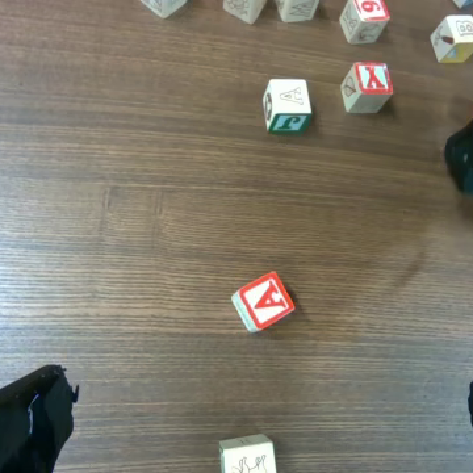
(1) Which should a helper touch first if told to work through the objects from right to left in this photo, the cream cube seen at x=456, y=40 or the red-faced cube seen at x=264, y=304?
Solution: the cream cube
(2) In the camera image, which one lacks the other on its right side: the cream cube seen at x=456, y=40 or the red-faced cube seen at x=264, y=304?
Solution: the cream cube
